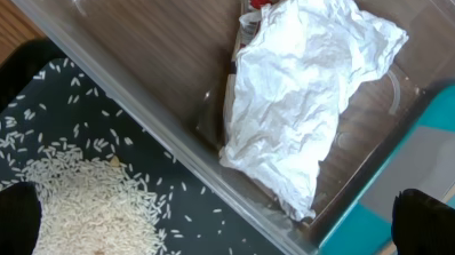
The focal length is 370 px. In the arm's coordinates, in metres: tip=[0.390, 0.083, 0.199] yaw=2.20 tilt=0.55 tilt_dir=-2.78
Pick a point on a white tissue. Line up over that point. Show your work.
White tissue: pixel (322, 48)
Going straight down, the gripper lands at: (183, 147)
Gap right in the picture ≈ 0.106 m
Gap up in the picture ≈ 0.065 m
Picture right, in the arm's axes = (cos(yaw), sin(yaw)) = (cos(2.20), sin(2.20)) = (-0.589, 0.808)
Picture up, in the arm's axes = (-sin(yaw), cos(yaw)) = (-0.808, -0.589)
Move = gap right × picture right + gap up × picture up = 0.106 × (-0.589, 0.808) + 0.065 × (-0.808, -0.589) = (-0.115, 0.047) m
New position = tip + move = (0.390, 0.083) + (-0.115, 0.047) = (0.275, 0.130) m
Length of the move = √((-0.115)² + 0.047²) = 0.124 m
Already lined up (within 0.02 m)? 0.124 ≥ 0.02, so no
